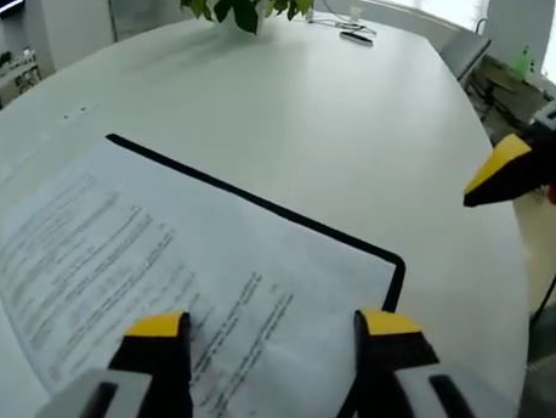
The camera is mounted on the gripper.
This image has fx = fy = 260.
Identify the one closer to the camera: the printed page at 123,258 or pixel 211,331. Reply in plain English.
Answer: Comparing how far the printed page at 123,258 and pixel 211,331 are from the camera, the nearer is pixel 211,331.
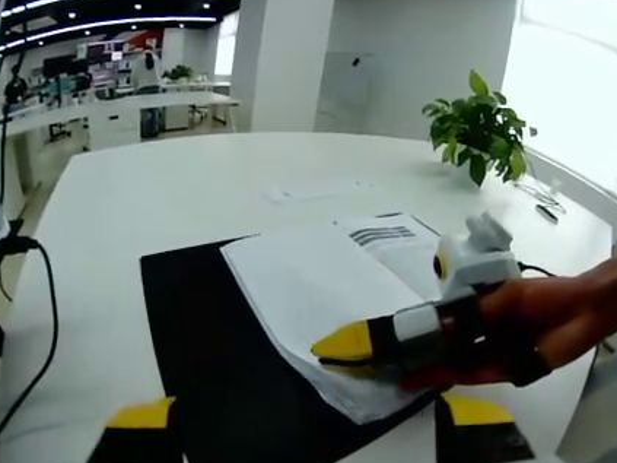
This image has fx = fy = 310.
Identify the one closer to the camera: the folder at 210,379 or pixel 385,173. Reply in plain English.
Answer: Comparing how far the folder at 210,379 and pixel 385,173 are from the camera, the nearer is the folder at 210,379.
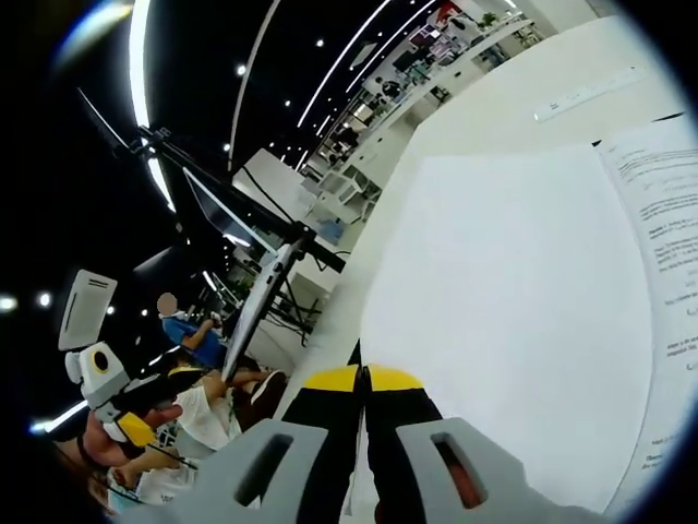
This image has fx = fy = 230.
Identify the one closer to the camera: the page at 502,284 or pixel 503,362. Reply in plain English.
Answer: Comparing how far the page at 502,284 and pixel 503,362 are from the camera, the nearer is pixel 503,362.
